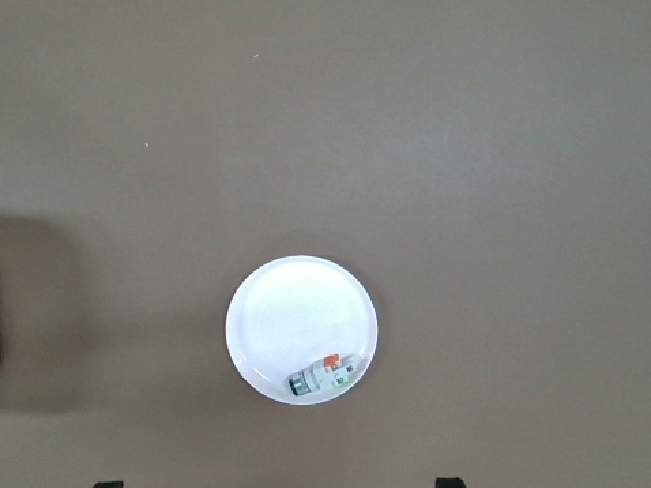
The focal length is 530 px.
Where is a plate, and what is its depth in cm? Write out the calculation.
Location: (301, 310)
Endpoints: (226, 330), (376, 330)
Apparent span = 376 - 226 = 150 px
Actual span: about 18.3 cm
Depth = focal length * actual span / apparent span = 530 * 18.3 / 150 = 64.7 cm
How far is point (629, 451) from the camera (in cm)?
66.6
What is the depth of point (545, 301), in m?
0.644
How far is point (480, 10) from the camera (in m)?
0.600
